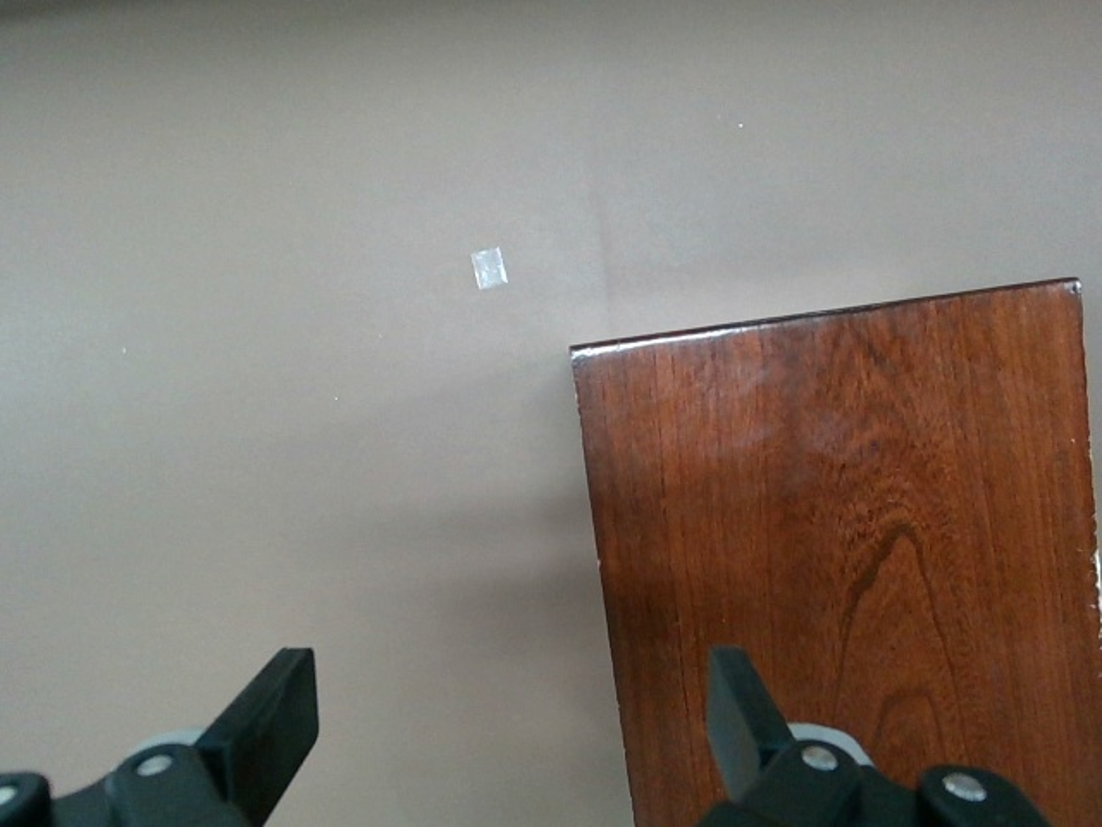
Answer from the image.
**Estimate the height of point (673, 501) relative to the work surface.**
21.0 centimeters

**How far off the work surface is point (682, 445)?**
21.0 centimeters

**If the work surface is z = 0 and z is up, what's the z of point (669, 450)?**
21.0 centimeters

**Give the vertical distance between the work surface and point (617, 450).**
21.0 centimeters

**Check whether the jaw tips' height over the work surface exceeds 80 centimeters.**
No

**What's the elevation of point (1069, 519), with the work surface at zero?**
20.8 centimeters

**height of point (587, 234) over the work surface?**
0.0 centimeters

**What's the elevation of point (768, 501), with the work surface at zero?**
20.9 centimeters

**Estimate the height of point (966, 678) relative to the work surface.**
20.8 centimeters

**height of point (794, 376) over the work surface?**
20.9 centimeters

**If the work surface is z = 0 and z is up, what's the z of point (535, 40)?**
0.0 centimeters

